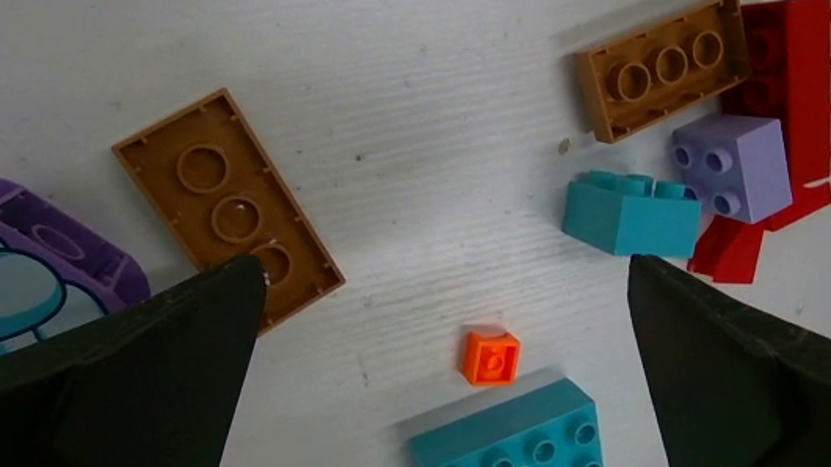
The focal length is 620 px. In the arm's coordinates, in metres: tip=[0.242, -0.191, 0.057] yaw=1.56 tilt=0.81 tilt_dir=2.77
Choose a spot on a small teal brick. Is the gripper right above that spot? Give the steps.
Small teal brick: pixel (489, 466)
Going straight down, the gripper lands at: (392, 232)
Error right in the picture ≈ 0.026 m
Error up in the picture ≈ -0.077 m
Picture right, in the arm's axes = (cos(yaw), sin(yaw)) = (cos(1.56), sin(1.56)) = (0.011, 1.000)
Picture up, in the arm's axes = (-sin(yaw), cos(yaw)) = (-1.000, 0.011)
Move = error right · picture right + error up · picture up = 0.026 · (0.011, 1.000) + (-0.077) · (-1.000, 0.011) = (0.077, 0.025) m
New position = tip + move = (0.242, -0.191) + (0.077, 0.025) = (0.319, -0.166) m
Distance to move = √(0.077² + 0.025²) = 0.081 m
Lined up (within 0.02 m)? 0.081 ≥ 0.02, so no
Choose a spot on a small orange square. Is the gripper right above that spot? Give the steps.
Small orange square: pixel (489, 356)
Going straight down, the gripper lands at: (392, 232)
Error right in the picture ≈ 0.030 m
Error up in the picture ≈ -0.044 m
Picture right, in the arm's axes = (cos(yaw), sin(yaw)) = (cos(1.56), sin(1.56)) = (0.011, 1.000)
Picture up, in the arm's axes = (-sin(yaw), cos(yaw)) = (-1.000, 0.011)
Move = error right · picture right + error up · picture up = 0.030 · (0.011, 1.000) + (-0.044) · (-1.000, 0.011) = (0.044, 0.030) m
New position = tip + move = (0.242, -0.191) + (0.044, 0.030) = (0.286, -0.161) m
Distance to move = √(0.044² + 0.030²) = 0.053 m
Lined up (within 0.02 m)? 0.053 ≥ 0.02, so no
